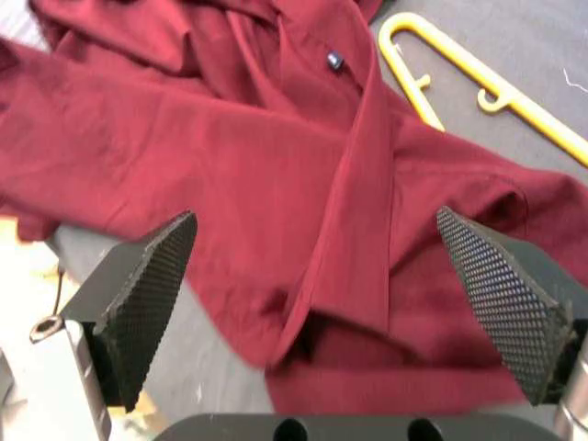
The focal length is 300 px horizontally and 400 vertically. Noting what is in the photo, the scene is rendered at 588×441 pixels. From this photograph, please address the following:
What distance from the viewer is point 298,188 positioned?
10.25 inches

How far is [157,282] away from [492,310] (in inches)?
3.97

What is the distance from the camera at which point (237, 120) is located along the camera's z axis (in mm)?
270

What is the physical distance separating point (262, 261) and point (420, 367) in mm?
132

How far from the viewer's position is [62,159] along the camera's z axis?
11.06 inches

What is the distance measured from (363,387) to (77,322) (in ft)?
0.600

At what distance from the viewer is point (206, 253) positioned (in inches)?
9.93

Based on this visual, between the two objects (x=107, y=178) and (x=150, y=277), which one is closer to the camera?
(x=150, y=277)

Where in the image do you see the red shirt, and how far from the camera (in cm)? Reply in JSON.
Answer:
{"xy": [212, 137], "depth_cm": 27.2}

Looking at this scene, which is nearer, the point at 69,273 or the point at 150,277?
the point at 150,277

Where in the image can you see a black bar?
(349,426)

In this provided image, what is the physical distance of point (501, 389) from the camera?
197 mm

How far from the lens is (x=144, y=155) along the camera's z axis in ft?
0.908

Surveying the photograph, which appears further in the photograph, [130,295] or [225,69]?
[225,69]

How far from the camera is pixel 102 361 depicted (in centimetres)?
6.9

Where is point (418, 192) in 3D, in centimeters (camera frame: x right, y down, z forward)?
(10.2, -1.8, 23.9)

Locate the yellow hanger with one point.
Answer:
(533, 115)

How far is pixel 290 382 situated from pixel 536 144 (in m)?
0.268

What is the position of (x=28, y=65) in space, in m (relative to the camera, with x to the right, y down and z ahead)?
(-0.263, -0.118, 0.299)

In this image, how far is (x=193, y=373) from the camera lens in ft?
0.802
